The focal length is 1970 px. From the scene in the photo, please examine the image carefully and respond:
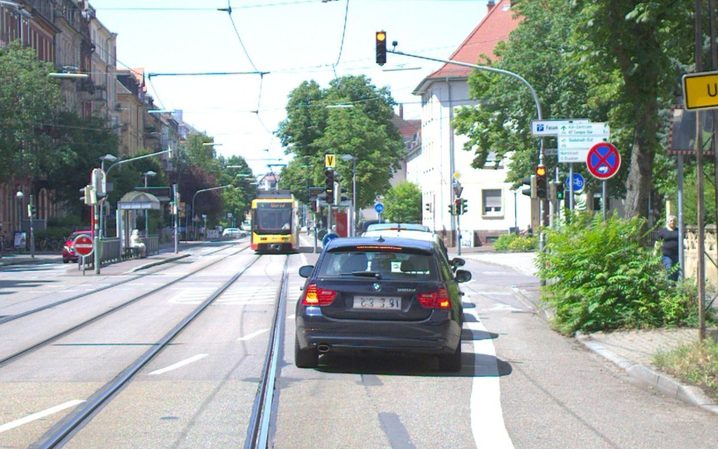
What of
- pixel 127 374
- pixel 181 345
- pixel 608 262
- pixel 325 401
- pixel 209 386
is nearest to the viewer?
pixel 325 401

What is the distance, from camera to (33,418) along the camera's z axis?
1548 centimetres

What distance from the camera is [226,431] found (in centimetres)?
1456

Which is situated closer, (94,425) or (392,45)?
(94,425)

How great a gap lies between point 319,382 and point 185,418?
3775 millimetres

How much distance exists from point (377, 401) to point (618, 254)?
1306cm

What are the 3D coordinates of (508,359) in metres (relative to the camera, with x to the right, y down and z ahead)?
(1.76, 1.58, 23.19)

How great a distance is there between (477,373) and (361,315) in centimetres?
150

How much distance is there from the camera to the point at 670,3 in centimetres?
2740

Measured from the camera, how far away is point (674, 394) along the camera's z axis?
1941 cm

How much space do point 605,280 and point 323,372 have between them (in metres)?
10.8

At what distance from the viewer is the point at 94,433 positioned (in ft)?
47.5

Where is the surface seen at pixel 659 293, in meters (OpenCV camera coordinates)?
(4.43, 1.02, 29.06)

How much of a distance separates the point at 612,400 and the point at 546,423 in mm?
2723

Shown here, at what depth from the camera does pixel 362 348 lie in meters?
20.1

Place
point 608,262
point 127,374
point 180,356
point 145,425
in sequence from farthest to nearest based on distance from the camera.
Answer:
point 608,262 > point 180,356 > point 127,374 > point 145,425

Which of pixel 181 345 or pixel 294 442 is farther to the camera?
pixel 181 345

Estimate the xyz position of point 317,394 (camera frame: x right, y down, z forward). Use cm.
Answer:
(-38, 153, 1777)

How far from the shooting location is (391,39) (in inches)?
1973

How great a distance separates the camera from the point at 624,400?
60.1ft

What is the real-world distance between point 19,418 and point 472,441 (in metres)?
3.82

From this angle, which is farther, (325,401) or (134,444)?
(325,401)

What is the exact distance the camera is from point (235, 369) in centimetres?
2077
